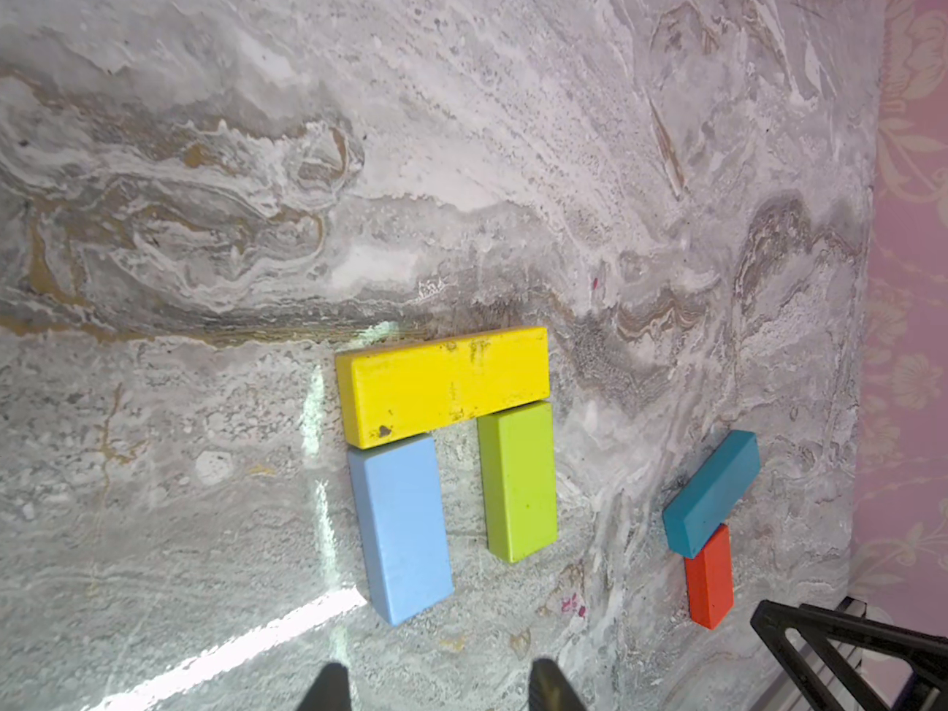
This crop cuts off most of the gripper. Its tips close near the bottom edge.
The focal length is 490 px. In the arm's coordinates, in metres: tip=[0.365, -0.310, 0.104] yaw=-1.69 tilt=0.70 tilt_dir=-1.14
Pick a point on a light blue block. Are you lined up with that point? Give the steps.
Light blue block: at (395, 474)
Spot straight below the gripper: (289, 536)
Error right in the image ≈ 0.032 m
Error up in the image ≈ 0.018 m
Image right, in the arm's axes = (cos(yaw), sin(yaw)) = (cos(-1.69), sin(-1.69)) = (-0.119, -0.993)
Image up, in the arm's axes = (-sin(yaw), cos(yaw)) = (0.993, -0.119)
Move = error right * image right + error up * image up = 0.032 * (-0.119, -0.993) + 0.018 * (0.993, -0.119) = (0.014, -0.034) m
Target = tip + move = (0.365, -0.310) + (0.014, -0.034) = (0.379, -0.344) m
Length of the move = sqrt(0.014^2 + (-0.034)^2) = 0.037 m
Lined up (within 0.02 m)? 0.037 >= 0.02, so no
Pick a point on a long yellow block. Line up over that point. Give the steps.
Long yellow block: at (410, 389)
Spot straight below the gripper: (289, 536)
Error right in the image ≈ 0.039 m
Error up in the image ≈ 0.046 m
Image right, in the arm's axes = (cos(yaw), sin(yaw)) = (cos(-1.69), sin(-1.69)) = (-0.119, -0.993)
Image up, in the arm's axes = (-sin(yaw), cos(yaw)) = (0.993, -0.119)
Move = error right * image right + error up * image up = 0.039 * (-0.119, -0.993) + 0.046 * (0.993, -0.119) = (0.041, -0.044) m
Target = tip + move = (0.365, -0.310) + (0.041, -0.044) = (0.406, -0.354) m
Length of the move = sqrt(0.041^2 + (-0.044)^2) = 0.060 m
Lined up before moving (within 0.02 m)? 0.060 >= 0.02, so no
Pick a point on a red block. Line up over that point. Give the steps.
Red block: at (711, 566)
Spot straight below the gripper: (289, 536)
Error right in the image ≈ 0.259 m
Error up in the image ≈ -0.072 m
Image right, in the arm's axes = (cos(yaw), sin(yaw)) = (cos(-1.69), sin(-1.69)) = (-0.119, -0.993)
Image up, in the arm's axes = (-sin(yaw), cos(yaw)) = (0.993, -0.119)
Move = error right * image right + error up * image up = 0.259 * (-0.119, -0.993) + (-0.072) * (0.993, -0.119) = (-0.102, -0.249) m
Target = tip + move = (0.365, -0.310) + (-0.102, -0.249) = (0.263, -0.559) m
Length of the move = sqrt((-0.102)^2 + (-0.249)^2) = 0.269 m
Lined up before moving (within 0.02 m)? 0.269 >= 0.02, so no
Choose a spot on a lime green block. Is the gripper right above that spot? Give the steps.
Lime green block: at (516, 432)
Spot straight below the gripper: (289, 536)
Error right in the image ≈ 0.090 m
Error up in the image ≈ 0.026 m
Image right, in the arm's axes = (cos(yaw), sin(yaw)) = (cos(-1.69), sin(-1.69)) = (-0.119, -0.993)
Image up, in the arm's axes = (-sin(yaw), cos(yaw)) = (0.993, -0.119)
Move = error right * image right + error up * image up = 0.090 * (-0.119, -0.993) + 0.026 * (0.993, -0.119) = (0.015, -0.092) m
Target = tip + move = (0.365, -0.310) + (0.015, -0.092) = (0.380, -0.402) m
Length of the move = sqrt(0.015^2 + (-0.092)^2) = 0.093 m
Lined up (within 0.02 m)? 0.093 >= 0.02, so no
